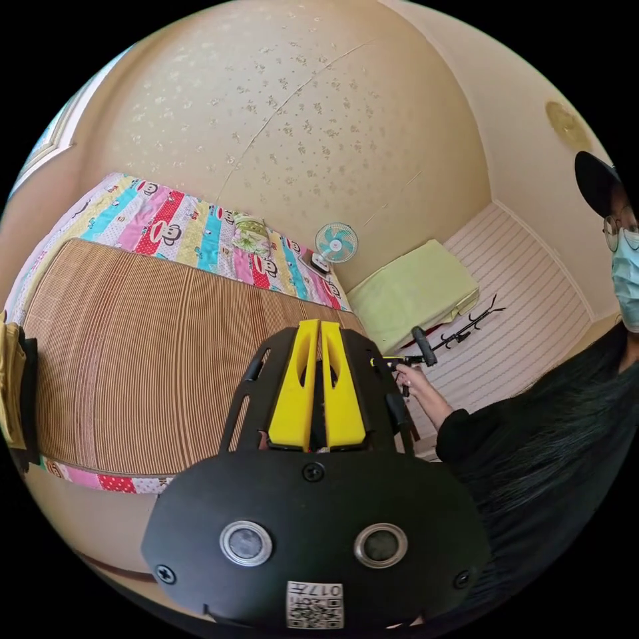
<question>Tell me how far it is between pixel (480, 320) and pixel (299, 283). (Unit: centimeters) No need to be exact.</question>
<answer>I get 183 centimeters.</answer>
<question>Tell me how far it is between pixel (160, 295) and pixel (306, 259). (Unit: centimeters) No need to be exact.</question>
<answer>I get 106 centimeters.</answer>
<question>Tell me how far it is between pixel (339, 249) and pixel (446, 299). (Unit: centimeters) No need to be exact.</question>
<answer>I get 119 centimeters.</answer>
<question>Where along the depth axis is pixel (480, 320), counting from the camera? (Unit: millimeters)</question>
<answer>Its depth is about 1528 millimeters.</answer>
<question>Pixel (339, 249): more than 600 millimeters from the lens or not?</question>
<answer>Yes.</answer>
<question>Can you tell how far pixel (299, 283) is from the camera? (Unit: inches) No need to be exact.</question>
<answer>I'd say 44 inches.</answer>
